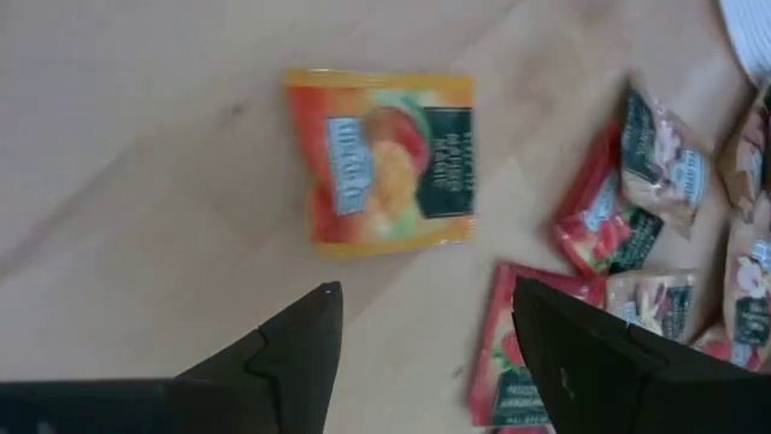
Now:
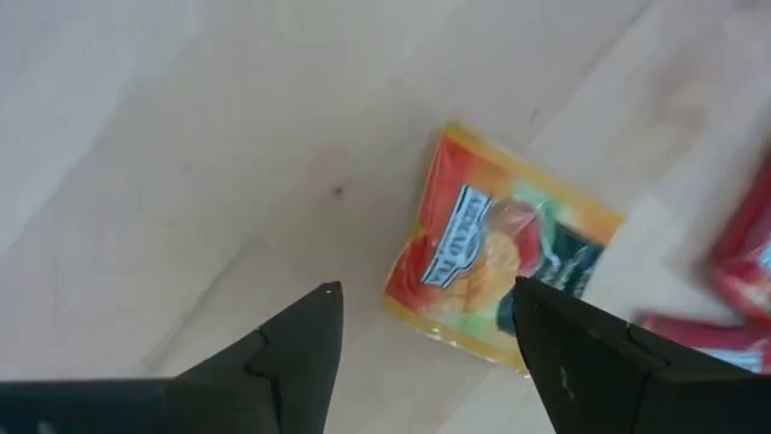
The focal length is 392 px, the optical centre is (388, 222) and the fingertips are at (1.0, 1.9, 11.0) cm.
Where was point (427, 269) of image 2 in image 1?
[337, 203]
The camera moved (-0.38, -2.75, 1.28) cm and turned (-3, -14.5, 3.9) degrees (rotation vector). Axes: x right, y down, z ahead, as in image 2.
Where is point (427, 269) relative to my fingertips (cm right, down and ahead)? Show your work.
In image 1: (337, 203)
Lens distortion: small
Without the rotation = (337, 203) rotated by (3, 14.5, -3.9) degrees = (435, 182)
Parallax in y = 182 - 269 = -87 px
Pixels from centre = 182 - 222 = -40 px
Depth = (focal length × move down - pixels from centre × move ahead) / parallax = (392 × (-2.75) - (-40) × 1.28) / (-87) = (-1078 - (-51.2)) / (-87) = -1026.8 / (-87) = 11.8 cm
Right of the camera = (x - centre x) × depth / focal length = (427 - 388) × 11.8 / 392 = 1.2 cm
Down from the camera = (y - centre y) × depth / focal length = (269 - 222) × 11.8 / 392 = 1.4 cm
From the fingertips = (right, down, depth) - fingertips = (1.2, 1.4, 11.8) - (1.0, 1.9, 11.0) = (0.2, -0.5, 0.8) cm
Between the fingers? maybe
